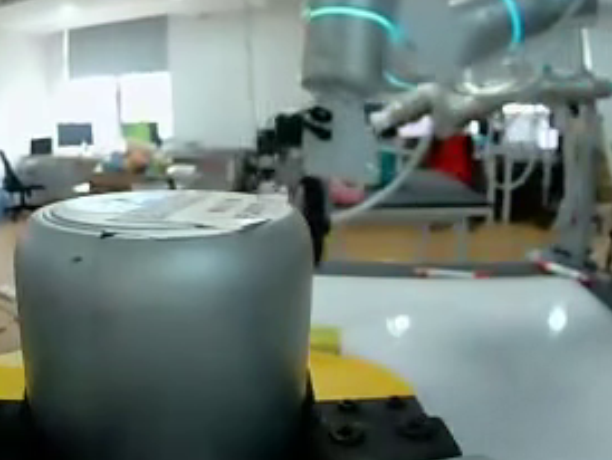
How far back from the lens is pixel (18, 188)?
4.55 m
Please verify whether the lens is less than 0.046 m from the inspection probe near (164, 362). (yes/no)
No
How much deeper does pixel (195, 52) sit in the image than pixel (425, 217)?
3.10 m
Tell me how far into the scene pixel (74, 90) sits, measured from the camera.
4.90 m
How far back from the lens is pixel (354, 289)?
0.76 m
